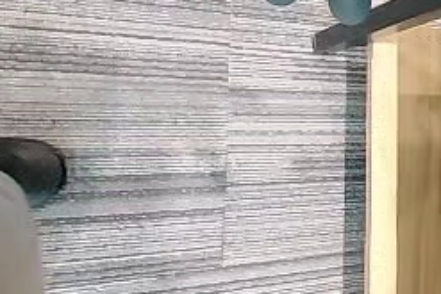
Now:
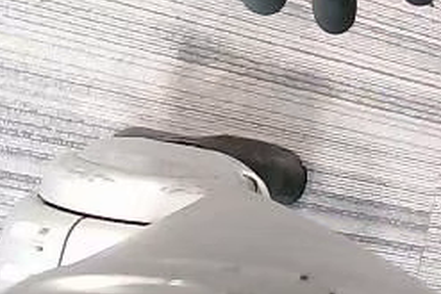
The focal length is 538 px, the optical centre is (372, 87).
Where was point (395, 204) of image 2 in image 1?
[183, 171]
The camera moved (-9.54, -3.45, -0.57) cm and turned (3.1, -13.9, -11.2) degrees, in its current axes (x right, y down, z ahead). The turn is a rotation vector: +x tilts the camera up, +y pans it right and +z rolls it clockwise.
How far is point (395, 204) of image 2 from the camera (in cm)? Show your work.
In image 1: (183, 171)
Lens distortion: small
With the camera's turn undone = (183, 171) rotated by (-3.1, 13.9, 11.2) degrees = (304, 171)
Shift in x = 304 - 395 = -91 px
Pixels from centre = 304 - 372 = -68 px
Depth = (focal length × move right - pixels from centre × move ahead) / shift = (538 × (-9.54) - (-68) × (-0.57)) / (-91) = (-5132.52 - 38.76) / (-91) = -5171.28 / (-91) = 56.8 cm
